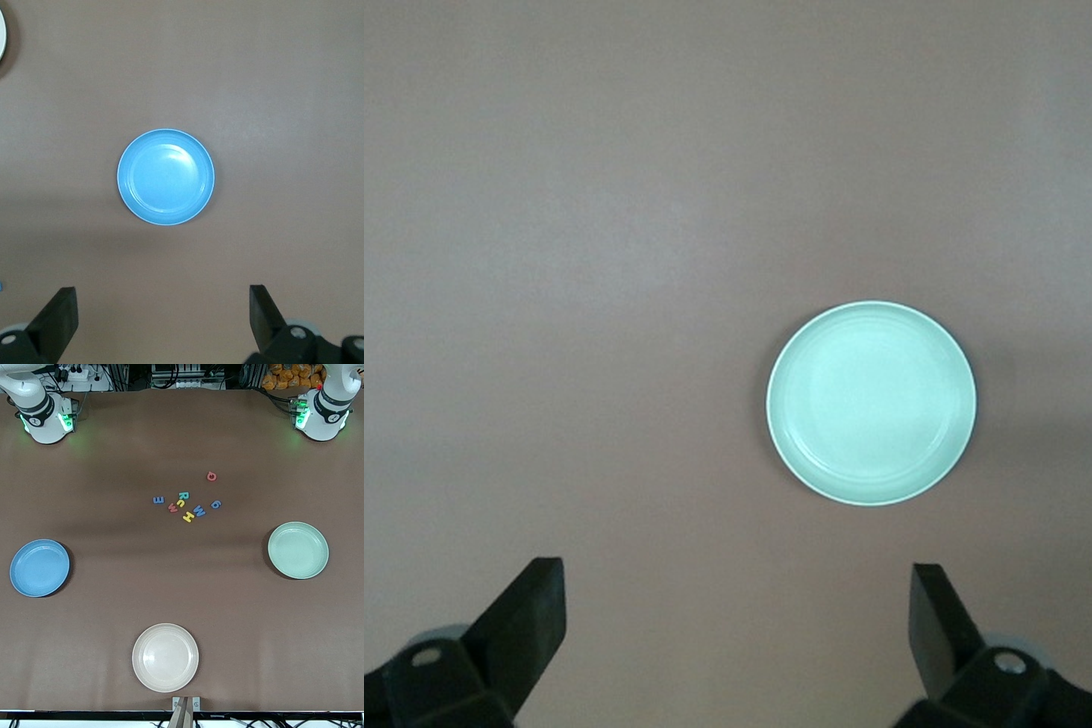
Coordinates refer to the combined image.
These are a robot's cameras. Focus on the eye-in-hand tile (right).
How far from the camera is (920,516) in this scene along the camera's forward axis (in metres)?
0.585

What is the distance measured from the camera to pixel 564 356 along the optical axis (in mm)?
612

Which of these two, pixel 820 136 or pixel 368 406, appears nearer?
pixel 820 136

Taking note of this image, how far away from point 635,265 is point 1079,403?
1.505 feet

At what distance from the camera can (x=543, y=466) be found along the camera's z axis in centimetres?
63.1

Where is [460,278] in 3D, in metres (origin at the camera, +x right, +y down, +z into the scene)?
(-0.269, -0.086, 0.616)

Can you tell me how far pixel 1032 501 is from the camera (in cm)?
56.9

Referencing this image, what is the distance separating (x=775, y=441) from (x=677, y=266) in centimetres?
19.6

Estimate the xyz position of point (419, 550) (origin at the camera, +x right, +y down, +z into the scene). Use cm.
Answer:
(-33.4, 20.2, 66.1)

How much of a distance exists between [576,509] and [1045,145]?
58.9 cm

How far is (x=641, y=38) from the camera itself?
1.847ft

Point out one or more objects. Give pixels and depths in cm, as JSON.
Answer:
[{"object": "pale green plate", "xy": [872, 400], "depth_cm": 57.3}]

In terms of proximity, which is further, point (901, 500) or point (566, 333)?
point (566, 333)

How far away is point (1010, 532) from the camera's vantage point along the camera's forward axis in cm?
57.5

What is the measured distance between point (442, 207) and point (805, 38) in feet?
1.279

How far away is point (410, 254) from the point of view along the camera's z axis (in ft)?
2.031

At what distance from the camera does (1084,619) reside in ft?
1.891
